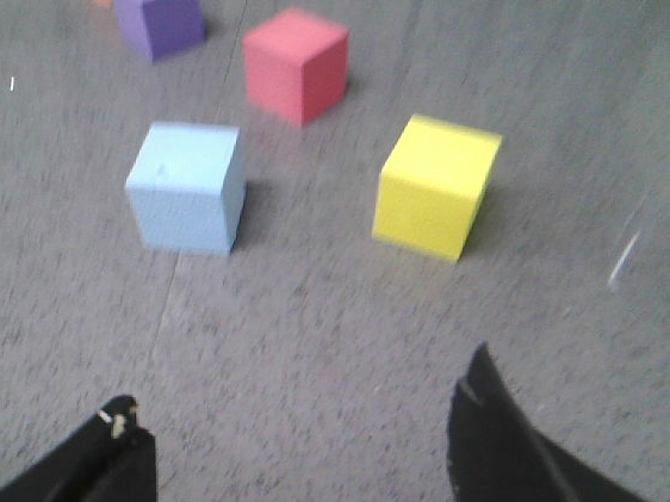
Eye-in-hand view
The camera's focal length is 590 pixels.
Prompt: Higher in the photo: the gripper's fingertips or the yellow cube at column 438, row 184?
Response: the yellow cube at column 438, row 184

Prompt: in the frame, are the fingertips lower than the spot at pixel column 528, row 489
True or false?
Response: false

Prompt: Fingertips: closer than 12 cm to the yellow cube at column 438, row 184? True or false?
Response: false

